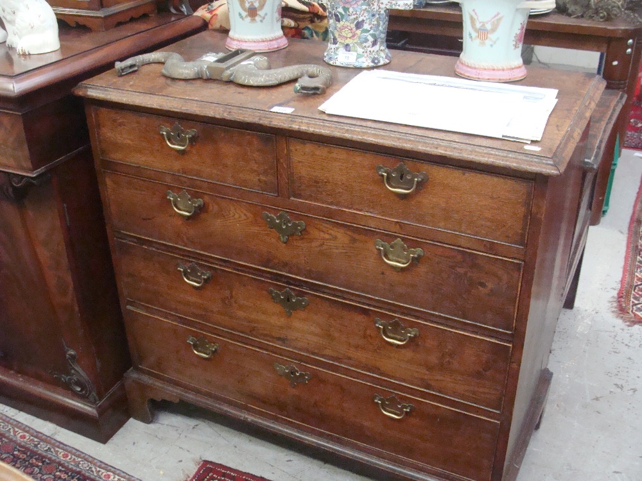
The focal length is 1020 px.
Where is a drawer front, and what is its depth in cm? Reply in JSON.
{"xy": [323, 254], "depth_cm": 200.9}
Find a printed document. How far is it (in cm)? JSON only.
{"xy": [446, 104], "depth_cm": 191.0}
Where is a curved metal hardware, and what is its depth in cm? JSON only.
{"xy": [401, 179], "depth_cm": 184.9}
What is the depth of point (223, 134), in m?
1.978
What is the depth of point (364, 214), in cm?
192.0
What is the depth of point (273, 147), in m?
1.941
